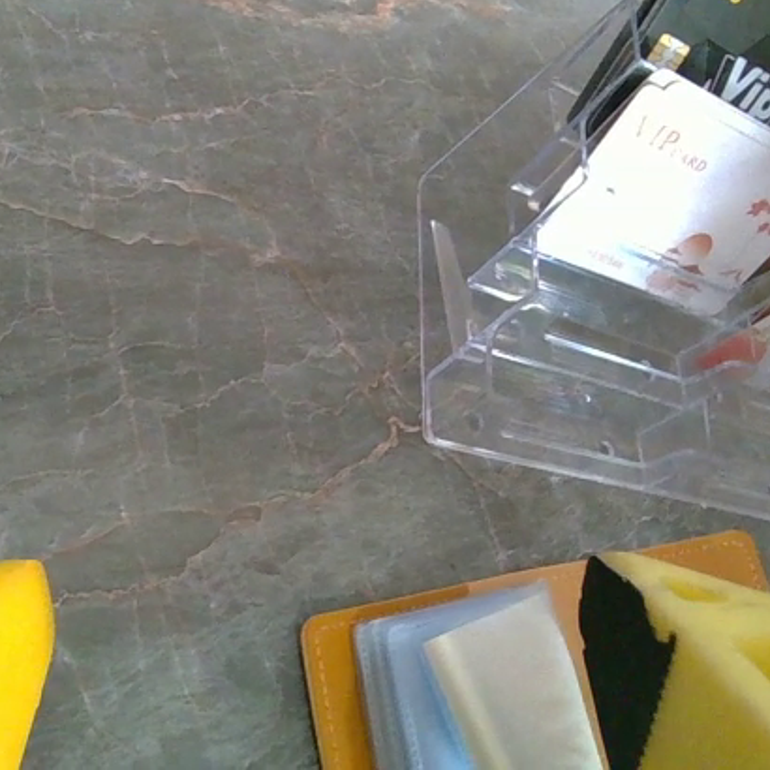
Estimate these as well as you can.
> Quick one: gripper-relative move to the pale card at (509, 695), all three components? I need it in centimeters. Round it. Number only. Use signs: + is left and down and forward.
(-5, +10, +6)
